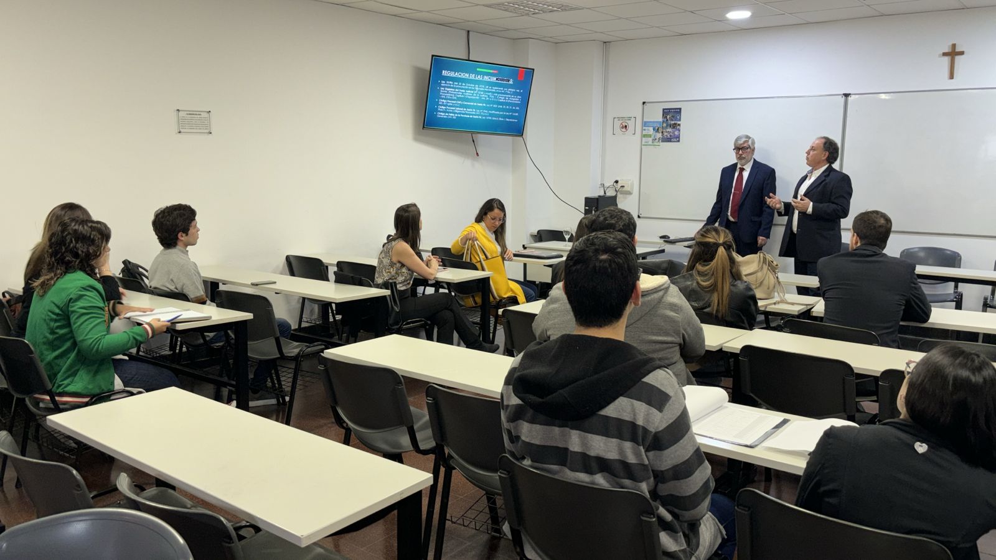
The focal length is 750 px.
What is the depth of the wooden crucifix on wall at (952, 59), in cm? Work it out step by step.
Opposite edges: (960, 49), (948, 79)
Real size ≈ 27.5 cm
Size in pixels = sqrt((960 - 948)^2 + (79 - 49)^2) = 32 px
Distance from the camera = focal length * real size / size in pixels = 750 * 27.5 / 32 = 644.5 cm
